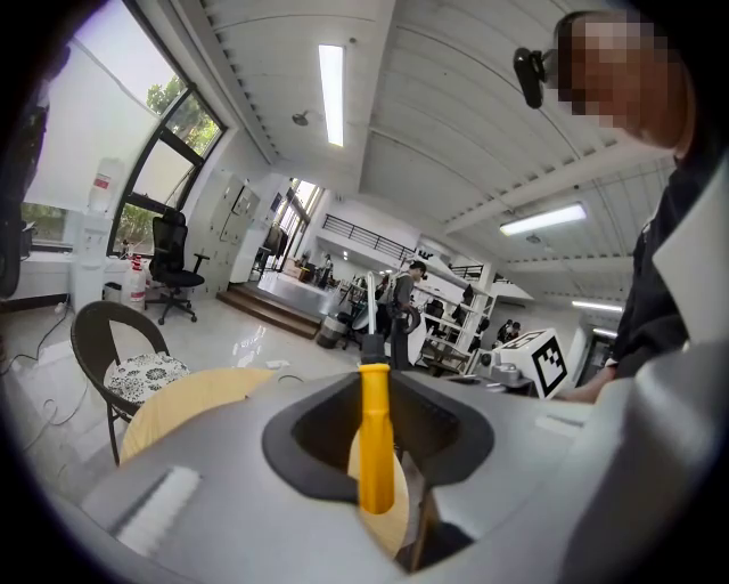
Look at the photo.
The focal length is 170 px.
**Please compute the straight-line distance between the point at (x=406, y=286) and the point at (x=244, y=274). Give it in feet. Just the number.**
10.2

**Could you check which is nearer to the camera, the point at (x=299, y=250) or the point at (x=368, y=184)?**
point at (x=368, y=184)

**I'd like to know the distance between the point at (x=472, y=210) and the point at (x=368, y=184). Give it in feet. Just the number.**
6.2

**what depth is the point at (x=476, y=332) at
Give it in feet. Just the number.**
10.7

**what is distance between the point at (x=476, y=332) and the point at (x=299, y=250)
Give it in feet. Just the number.**
17.8

**From where the camera stands, is the point at (x=526, y=270) or the point at (x=406, y=286) closer?**
point at (x=406, y=286)

**Estimate depth: the point at (x=244, y=274). Give it in feet. Just the number.**
9.7

**Need depth of the point at (x=472, y=210) from the camera. Give it in feet. Just the number.**
7.9

